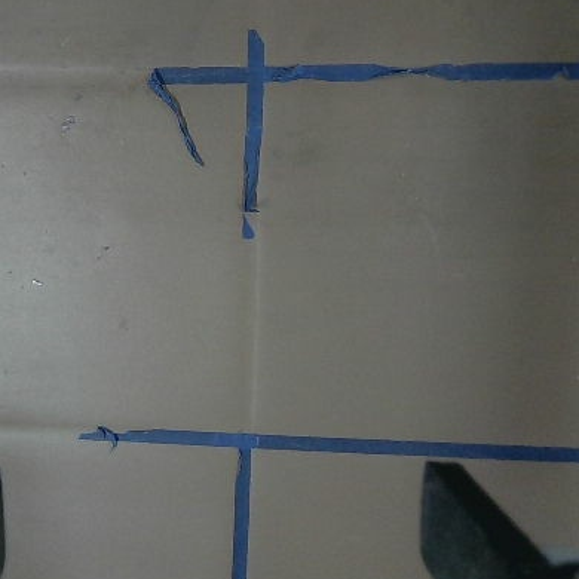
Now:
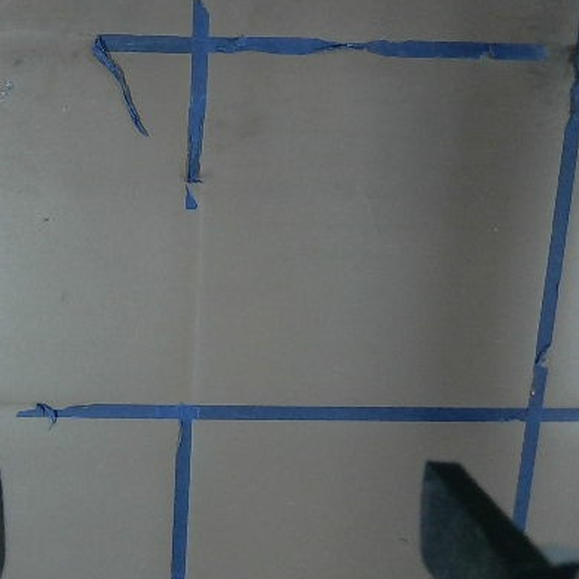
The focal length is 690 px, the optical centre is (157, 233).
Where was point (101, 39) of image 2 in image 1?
[158, 72]
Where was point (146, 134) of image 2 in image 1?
[202, 164]
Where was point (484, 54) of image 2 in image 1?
[557, 74]
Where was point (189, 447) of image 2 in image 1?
[249, 476]
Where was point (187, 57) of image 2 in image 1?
[243, 87]
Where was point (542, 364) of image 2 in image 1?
out of view
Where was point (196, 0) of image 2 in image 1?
[251, 31]
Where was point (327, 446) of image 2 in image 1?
[393, 481]
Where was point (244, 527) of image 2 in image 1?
[306, 560]
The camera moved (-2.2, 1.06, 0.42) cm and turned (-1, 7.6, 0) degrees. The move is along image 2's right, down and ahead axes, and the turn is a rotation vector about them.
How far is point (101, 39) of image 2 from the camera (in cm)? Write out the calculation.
In image 1: (158, 72)
Lens distortion: small
Corrected for the turn = (158, 72) rotated by (1, -7.6, 0) degrees = (66, 58)
Shift in x = 66 - 101 = -35 px
Pixels from centre = 66 - 157 = -91 px
Depth = (focal length * move right - pixels from centre * move ahead) / shift = (690 * (-2.2) - (-91) * 0.42) / (-35) = (-1518 - (-38.22)) / (-35) = -1479.78 / (-35) = 42.3 cm
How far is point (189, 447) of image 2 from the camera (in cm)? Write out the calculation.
In image 1: (249, 476)
Lens distortion: small
Corrected for the turn = (249, 476) rotated by (1, -7.6, 0) degrees = (157, 460)
Shift in x = 157 - 189 = -32 px
Pixels from centre = 157 - 157 = 0 px
Depth = (focal length * move right - pixels from centre * move ahead) / shift = (690 * (-2.2) - 0 * 0.42) / (-32) = (-1518 - 0) / (-32) = -1518 / (-32) = 47.4 cm
